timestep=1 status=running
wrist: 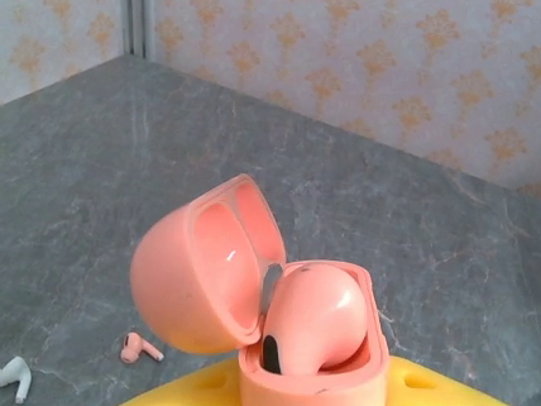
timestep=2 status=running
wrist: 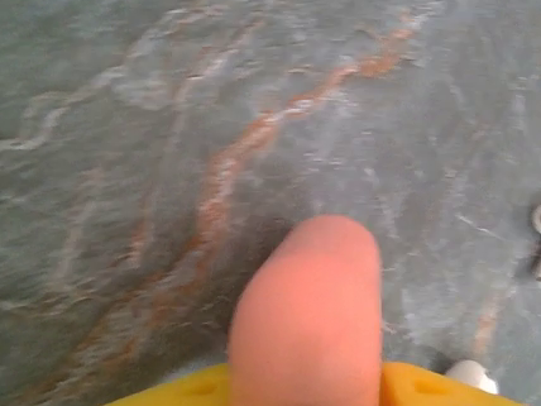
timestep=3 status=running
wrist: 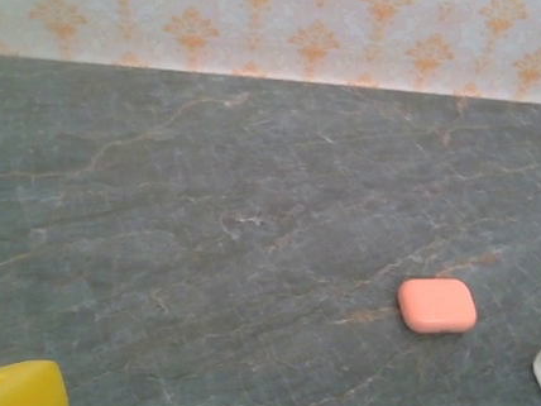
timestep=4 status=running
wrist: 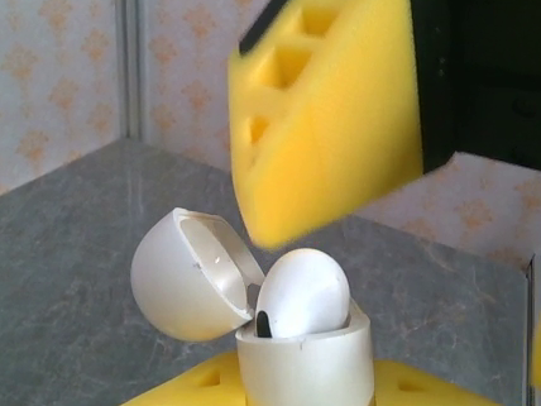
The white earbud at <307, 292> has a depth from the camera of 3.0 inches.
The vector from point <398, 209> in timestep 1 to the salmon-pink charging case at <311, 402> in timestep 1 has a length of 21.5 inches.
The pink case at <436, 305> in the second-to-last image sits 14.8 inches from the camera.
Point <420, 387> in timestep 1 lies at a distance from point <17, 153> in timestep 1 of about 23.6 inches.
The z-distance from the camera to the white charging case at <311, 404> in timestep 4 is 2.7 inches.
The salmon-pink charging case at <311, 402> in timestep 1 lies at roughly 2.4 inches from the camera.
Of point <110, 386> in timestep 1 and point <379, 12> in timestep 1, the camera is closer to point <110, 386> in timestep 1.
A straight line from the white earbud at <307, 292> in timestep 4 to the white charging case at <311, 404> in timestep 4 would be 0.6 inches long.
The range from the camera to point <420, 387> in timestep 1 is 3.0 inches.
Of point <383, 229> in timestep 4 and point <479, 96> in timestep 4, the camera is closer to point <479, 96> in timestep 4.
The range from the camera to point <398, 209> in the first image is 23.0 inches.
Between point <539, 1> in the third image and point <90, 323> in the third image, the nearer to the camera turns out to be point <90, 323> in the third image.
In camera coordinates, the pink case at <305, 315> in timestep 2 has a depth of 2.5 inches.
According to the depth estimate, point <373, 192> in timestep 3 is 18.9 inches from the camera.
